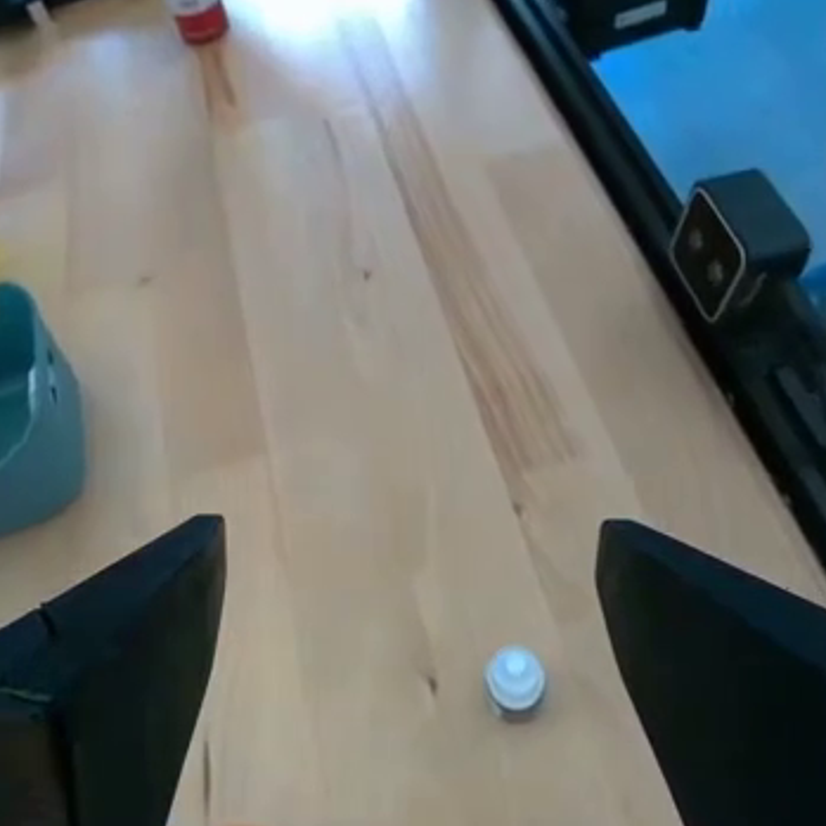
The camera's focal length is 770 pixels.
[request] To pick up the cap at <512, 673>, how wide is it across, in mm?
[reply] Around 18 millimeters.
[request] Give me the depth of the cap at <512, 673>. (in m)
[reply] Around 0.234 meters.
